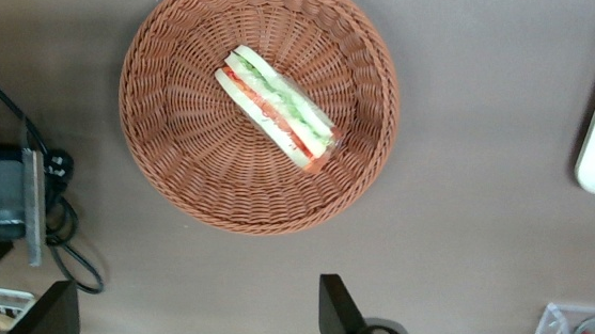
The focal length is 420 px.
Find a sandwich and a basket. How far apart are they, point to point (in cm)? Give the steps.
Sandwich: pixel (275, 108), depth ≈ 39.0 cm
Basket: pixel (168, 147), depth ≈ 48.8 cm
Gap in the image plane ≈ 12.8 cm
Depth gap = 48.8 - 39.0 = 9.8 cm
Total distance = sqrt(gap in the image plane^2 + depth gap^2) = sqrt(12.8^2 + 9.8^2) = 16.1 cm
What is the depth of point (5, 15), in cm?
46.9
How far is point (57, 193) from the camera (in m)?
0.524
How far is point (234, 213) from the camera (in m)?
0.492
